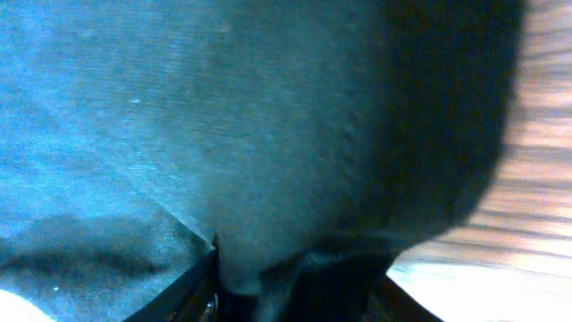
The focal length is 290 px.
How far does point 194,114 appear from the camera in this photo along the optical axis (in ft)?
0.269

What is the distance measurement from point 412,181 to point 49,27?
11.0cm

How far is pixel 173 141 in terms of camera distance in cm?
8.7

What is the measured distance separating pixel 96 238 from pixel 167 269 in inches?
1.28

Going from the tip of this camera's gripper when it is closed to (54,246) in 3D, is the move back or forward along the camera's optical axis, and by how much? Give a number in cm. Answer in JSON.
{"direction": "forward", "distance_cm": 2.5}

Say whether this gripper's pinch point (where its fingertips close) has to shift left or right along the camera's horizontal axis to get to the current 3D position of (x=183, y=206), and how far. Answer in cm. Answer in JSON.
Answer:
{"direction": "left", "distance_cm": 3.2}

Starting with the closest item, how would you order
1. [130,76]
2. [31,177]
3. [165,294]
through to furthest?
[165,294], [130,76], [31,177]

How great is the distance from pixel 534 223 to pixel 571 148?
2.1cm

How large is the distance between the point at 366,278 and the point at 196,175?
56mm

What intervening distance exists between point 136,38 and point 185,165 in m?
0.037

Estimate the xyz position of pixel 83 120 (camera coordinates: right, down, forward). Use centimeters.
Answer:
(-6.6, -1.3, 9.5)

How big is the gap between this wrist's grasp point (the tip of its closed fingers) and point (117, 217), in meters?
0.063

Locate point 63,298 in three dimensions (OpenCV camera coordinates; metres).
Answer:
(-0.096, 0.060, 0.125)

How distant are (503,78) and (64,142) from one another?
0.129m

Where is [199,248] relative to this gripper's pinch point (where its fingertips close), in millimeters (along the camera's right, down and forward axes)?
(-27, -6, 1)

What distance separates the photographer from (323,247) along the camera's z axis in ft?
0.274

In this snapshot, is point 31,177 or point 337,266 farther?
point 31,177

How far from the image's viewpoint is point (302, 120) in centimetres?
7.4

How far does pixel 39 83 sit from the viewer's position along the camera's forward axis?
94 mm

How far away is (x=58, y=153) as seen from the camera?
0.103m

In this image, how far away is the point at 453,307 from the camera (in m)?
0.092

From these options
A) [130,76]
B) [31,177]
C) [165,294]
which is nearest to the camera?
[165,294]

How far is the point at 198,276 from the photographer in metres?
0.072

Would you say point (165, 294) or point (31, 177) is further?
point (31, 177)

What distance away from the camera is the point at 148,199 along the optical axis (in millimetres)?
98

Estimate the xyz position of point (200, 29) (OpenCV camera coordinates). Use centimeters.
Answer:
(-2.0, -3.2, 7.1)

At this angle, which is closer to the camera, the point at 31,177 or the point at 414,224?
the point at 414,224
